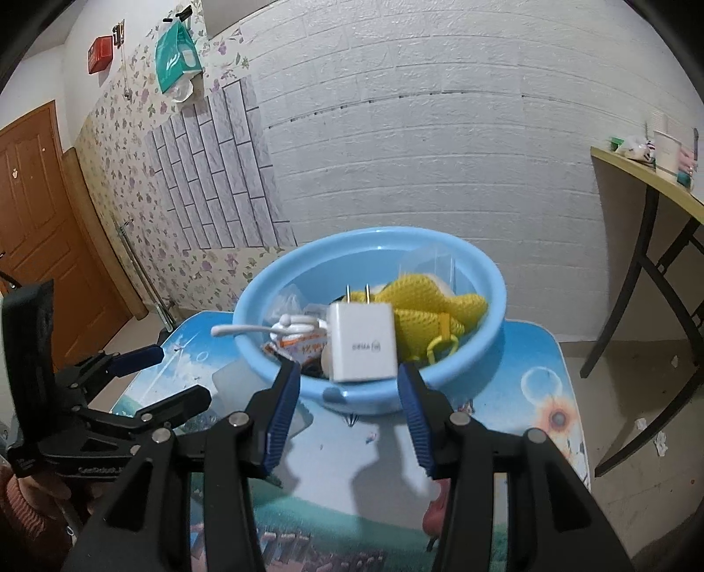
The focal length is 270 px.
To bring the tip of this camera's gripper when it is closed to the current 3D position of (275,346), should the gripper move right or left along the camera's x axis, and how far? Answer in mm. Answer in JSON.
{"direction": "left", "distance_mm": 62}

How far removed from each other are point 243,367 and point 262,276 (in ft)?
0.344

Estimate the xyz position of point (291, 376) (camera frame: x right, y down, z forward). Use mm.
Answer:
(-23, 32, 103)

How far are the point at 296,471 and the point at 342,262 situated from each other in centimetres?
25.5

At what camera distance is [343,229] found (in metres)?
0.788

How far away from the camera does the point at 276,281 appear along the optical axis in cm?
30.8

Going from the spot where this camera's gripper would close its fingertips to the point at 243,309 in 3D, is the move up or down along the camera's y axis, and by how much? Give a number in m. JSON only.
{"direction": "up", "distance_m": 0.024}

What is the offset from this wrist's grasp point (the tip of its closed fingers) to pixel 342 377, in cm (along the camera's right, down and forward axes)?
(-0.5, 0.7, 1.2)

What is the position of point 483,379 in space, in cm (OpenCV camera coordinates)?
(13.5, 8.4, 23.7)

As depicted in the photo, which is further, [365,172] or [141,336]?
[141,336]

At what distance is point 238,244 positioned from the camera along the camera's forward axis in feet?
3.169

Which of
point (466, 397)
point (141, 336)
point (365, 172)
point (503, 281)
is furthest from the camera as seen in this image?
point (141, 336)

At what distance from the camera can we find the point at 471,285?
0.252m

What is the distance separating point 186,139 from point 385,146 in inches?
28.48

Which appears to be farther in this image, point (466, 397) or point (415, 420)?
point (466, 397)

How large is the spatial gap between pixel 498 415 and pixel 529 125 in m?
0.630

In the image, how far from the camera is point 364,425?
226 mm

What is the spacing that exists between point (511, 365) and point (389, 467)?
163 millimetres

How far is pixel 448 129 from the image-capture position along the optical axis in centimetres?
51.8

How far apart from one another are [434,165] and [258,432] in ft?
2.220

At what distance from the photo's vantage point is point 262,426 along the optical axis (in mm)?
73

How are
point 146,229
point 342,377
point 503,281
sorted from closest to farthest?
point 342,377
point 503,281
point 146,229

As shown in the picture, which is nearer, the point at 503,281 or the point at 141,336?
the point at 503,281

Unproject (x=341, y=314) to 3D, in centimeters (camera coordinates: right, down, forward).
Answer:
(-0.4, 1.0, 15.1)

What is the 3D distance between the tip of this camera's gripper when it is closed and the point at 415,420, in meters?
0.052

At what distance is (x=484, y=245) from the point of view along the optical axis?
66.7 cm

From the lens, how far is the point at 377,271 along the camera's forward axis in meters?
0.352
